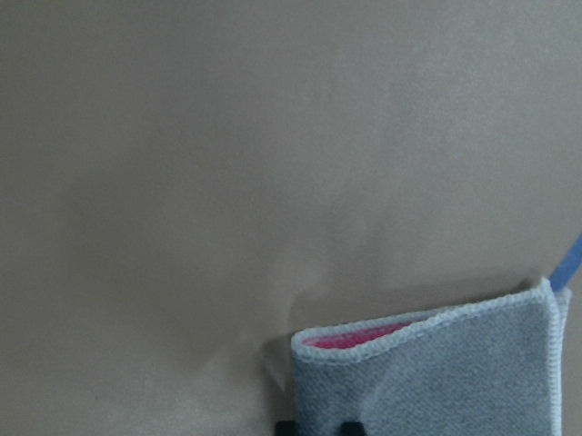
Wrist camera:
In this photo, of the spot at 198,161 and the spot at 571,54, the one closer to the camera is the spot at 198,161.
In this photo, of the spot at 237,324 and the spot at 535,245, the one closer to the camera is the spot at 237,324.
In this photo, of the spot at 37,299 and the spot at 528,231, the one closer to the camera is the spot at 37,299.
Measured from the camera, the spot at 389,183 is 16.5 cm away.
